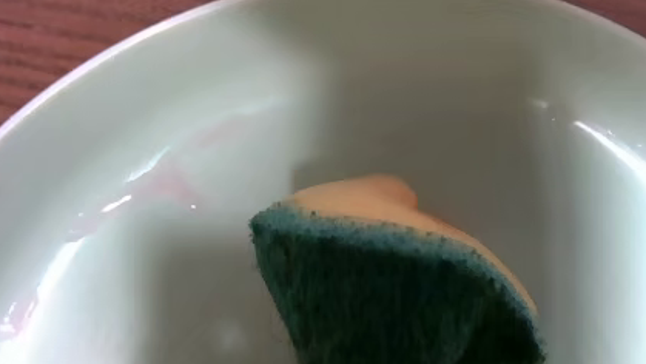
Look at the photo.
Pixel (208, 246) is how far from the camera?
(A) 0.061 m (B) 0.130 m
B
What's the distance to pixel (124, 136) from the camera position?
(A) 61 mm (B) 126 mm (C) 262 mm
B
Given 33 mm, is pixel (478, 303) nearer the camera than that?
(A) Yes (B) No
B
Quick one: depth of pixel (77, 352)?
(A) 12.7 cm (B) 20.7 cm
A
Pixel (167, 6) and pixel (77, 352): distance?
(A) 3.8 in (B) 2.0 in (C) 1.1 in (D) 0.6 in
A
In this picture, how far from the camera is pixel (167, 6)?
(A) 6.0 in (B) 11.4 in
A
